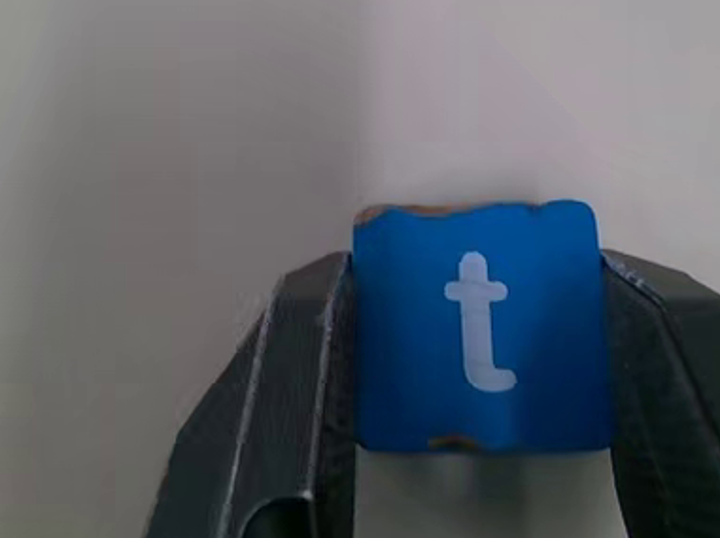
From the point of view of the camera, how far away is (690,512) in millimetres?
67

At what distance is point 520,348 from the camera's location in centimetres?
9.3

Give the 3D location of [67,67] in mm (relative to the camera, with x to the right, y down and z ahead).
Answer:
(-46, -32, 116)

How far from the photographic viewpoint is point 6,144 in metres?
0.112

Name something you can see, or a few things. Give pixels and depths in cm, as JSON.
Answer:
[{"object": "pale bench", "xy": [36, 63], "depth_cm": 11.6}]

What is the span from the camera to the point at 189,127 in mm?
113

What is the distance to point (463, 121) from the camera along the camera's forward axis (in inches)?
4.40

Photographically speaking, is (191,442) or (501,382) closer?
(191,442)

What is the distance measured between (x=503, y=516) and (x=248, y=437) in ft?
0.136

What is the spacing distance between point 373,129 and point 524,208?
26 millimetres

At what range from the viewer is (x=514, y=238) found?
9.8cm

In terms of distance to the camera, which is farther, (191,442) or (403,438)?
(403,438)

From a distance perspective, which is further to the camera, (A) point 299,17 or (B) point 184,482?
(A) point 299,17

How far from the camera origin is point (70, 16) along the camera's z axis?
118 millimetres

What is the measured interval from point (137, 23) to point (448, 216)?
6.1cm

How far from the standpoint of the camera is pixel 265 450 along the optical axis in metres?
0.065

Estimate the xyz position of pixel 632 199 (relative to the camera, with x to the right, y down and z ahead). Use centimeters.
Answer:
(3.9, -1.0, 10.6)

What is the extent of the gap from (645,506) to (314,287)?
42mm
